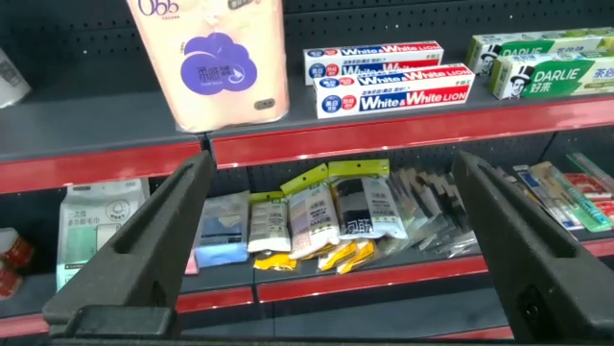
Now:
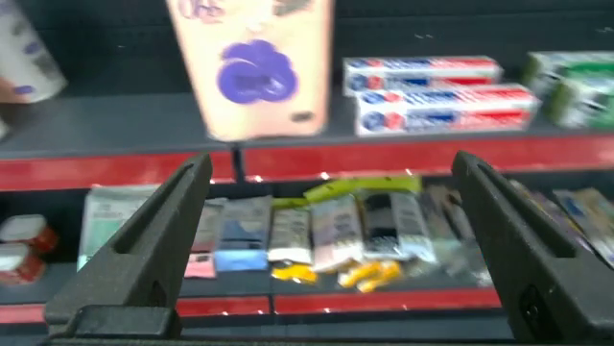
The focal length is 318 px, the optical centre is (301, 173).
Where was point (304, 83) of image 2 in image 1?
[263, 71]
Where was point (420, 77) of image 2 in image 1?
[372, 62]
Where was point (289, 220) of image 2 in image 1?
[267, 212]
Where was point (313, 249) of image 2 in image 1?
[291, 237]
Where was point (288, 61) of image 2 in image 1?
[246, 51]
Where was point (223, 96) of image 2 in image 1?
[188, 89]
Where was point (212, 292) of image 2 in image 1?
[196, 287]
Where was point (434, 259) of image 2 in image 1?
[405, 236]
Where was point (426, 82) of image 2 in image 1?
[378, 66]
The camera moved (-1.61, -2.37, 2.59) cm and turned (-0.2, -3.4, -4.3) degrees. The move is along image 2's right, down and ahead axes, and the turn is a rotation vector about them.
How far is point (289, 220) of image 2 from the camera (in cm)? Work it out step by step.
Same point in image 1: (267, 212)
Lens distortion: small
Corrected for the turn = (267, 212) rotated by (0.2, 3.4, 4.3) degrees = (283, 209)
Disparity in y = 209 - 220 = -11 px
Pixels from centre = 209 - 173 = 36 px
Depth = (focal length × move down - pixels from centre × move ahead) / disparity = (318 × (-2.37) - 36 × 2.59) / (-11) = (-753.66 - 93.24) / (-11) = -846.9 / (-11) = 77.0 cm
